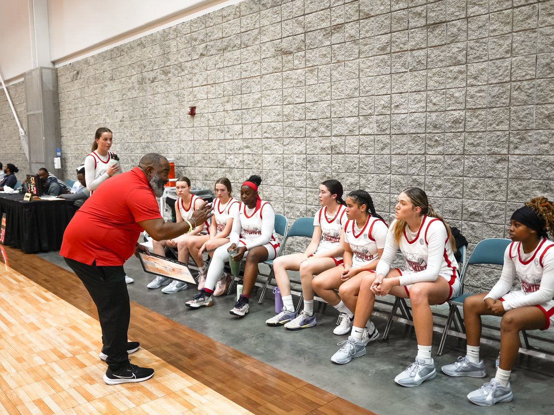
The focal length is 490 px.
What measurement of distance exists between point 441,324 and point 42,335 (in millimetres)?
3338

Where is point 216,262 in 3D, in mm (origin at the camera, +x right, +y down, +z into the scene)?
(-597, 542, 4797)

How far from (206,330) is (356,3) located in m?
3.73

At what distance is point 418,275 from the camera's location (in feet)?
11.1

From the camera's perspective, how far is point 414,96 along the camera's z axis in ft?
15.8

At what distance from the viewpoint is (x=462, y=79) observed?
4.46 metres

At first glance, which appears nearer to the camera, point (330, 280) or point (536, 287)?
point (536, 287)

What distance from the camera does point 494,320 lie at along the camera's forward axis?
13.5 ft

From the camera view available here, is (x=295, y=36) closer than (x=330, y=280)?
No

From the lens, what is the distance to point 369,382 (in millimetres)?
3175

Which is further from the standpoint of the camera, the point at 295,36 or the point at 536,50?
the point at 295,36

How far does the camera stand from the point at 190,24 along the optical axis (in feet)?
24.9

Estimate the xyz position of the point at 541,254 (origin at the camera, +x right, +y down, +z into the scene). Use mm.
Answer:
(1621, 288, 2997)

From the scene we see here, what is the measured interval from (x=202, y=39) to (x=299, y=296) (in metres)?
4.46

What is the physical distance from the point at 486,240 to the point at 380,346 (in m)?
1.17

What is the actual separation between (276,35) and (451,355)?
441cm

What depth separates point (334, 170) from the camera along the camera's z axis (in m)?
5.69

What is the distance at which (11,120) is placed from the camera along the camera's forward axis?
14371 mm

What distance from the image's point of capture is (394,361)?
348 cm

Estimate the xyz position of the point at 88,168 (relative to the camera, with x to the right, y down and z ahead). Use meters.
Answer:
(-2.07, -0.42, 5.29)

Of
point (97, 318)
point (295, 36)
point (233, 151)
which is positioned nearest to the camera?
point (97, 318)

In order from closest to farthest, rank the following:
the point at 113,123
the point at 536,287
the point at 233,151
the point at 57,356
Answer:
1. the point at 536,287
2. the point at 57,356
3. the point at 233,151
4. the point at 113,123

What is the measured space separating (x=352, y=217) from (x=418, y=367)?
1272 millimetres
